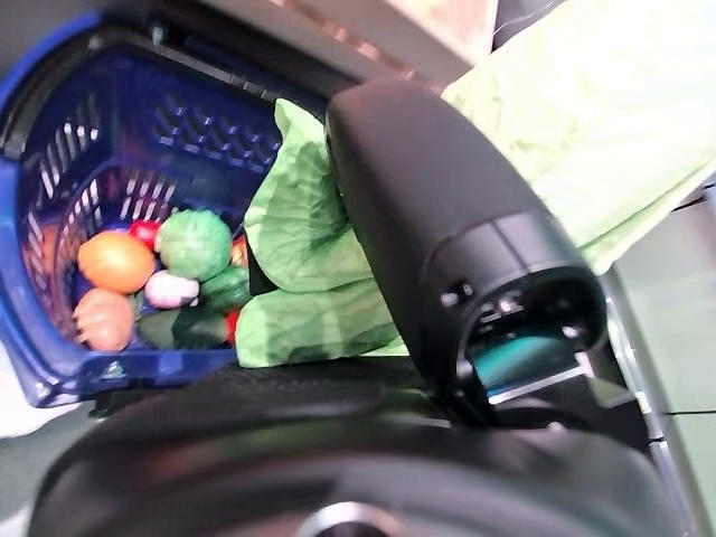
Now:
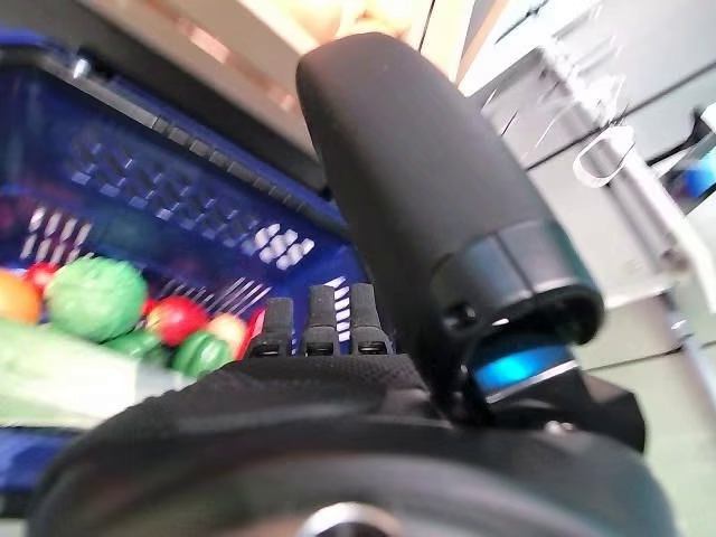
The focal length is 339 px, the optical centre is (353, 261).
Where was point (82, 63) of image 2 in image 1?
[156, 29]
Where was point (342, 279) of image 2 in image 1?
hidden
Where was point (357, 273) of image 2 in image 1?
hidden
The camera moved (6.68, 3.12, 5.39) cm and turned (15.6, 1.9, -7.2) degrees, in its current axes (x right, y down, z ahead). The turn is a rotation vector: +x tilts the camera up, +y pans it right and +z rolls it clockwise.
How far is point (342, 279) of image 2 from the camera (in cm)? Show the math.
Same point in image 1: hidden, so can't triangulate
Depth by eye ≈ 45.2 cm
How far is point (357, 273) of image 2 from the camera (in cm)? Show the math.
Same point in image 1: hidden, so can't triangulate
Depth by eye ≈ 44.0 cm
